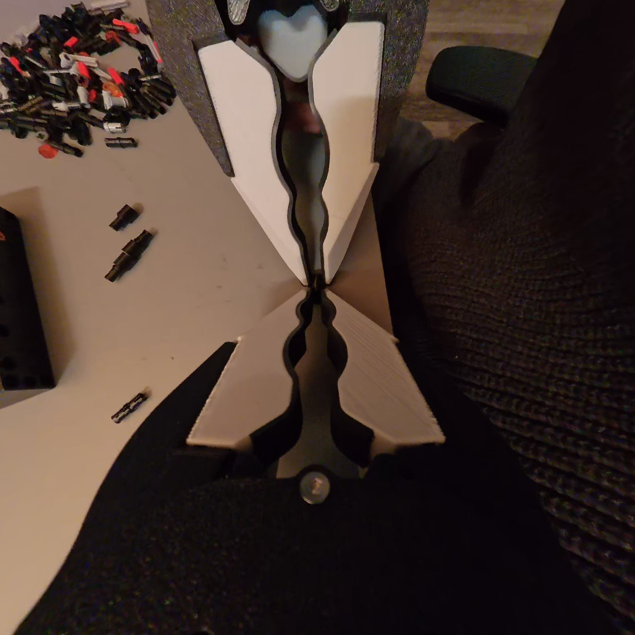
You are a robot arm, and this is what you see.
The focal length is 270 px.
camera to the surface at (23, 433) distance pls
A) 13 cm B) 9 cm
A
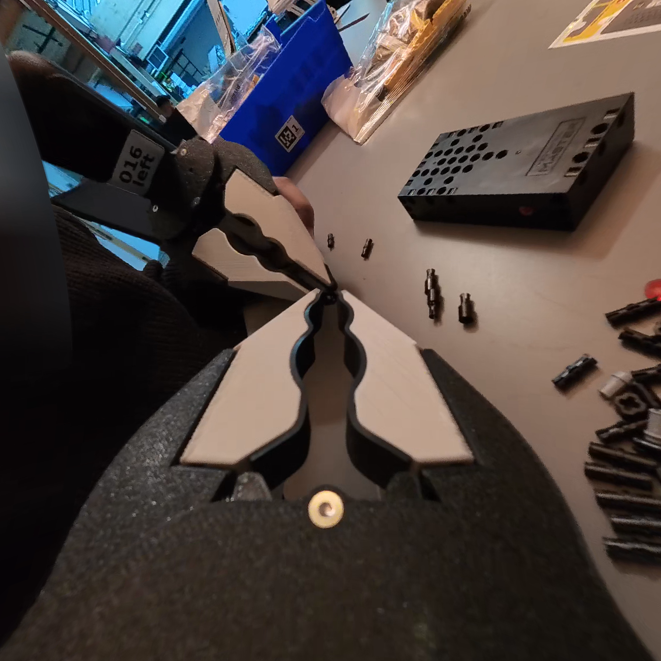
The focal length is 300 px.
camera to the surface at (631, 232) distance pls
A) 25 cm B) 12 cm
B
